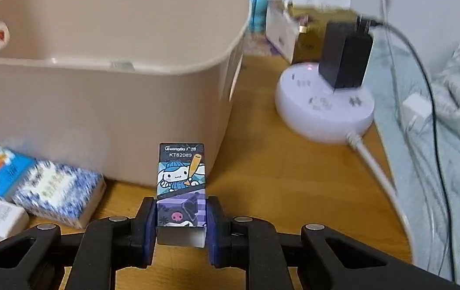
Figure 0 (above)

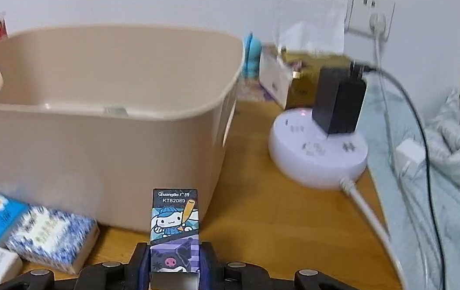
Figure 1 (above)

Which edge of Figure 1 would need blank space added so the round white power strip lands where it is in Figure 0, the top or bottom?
bottom
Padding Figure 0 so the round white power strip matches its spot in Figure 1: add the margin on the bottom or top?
top
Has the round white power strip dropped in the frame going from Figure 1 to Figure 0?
no
